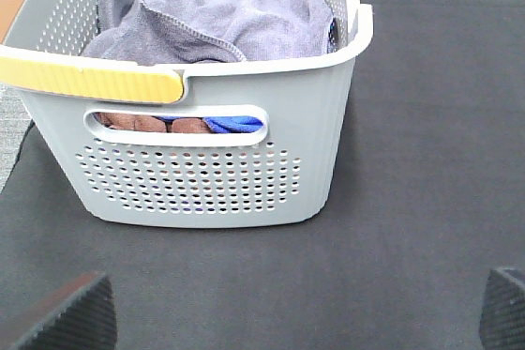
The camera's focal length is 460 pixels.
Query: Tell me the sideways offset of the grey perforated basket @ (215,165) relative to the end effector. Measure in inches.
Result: Should be 2 inches left.
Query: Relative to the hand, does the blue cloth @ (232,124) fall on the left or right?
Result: Pretty sure it's left.
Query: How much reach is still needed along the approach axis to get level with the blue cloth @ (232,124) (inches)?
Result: Roughly 12 inches ahead of the tips.
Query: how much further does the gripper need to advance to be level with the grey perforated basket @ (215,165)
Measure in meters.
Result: Approx. 0.23 meters.
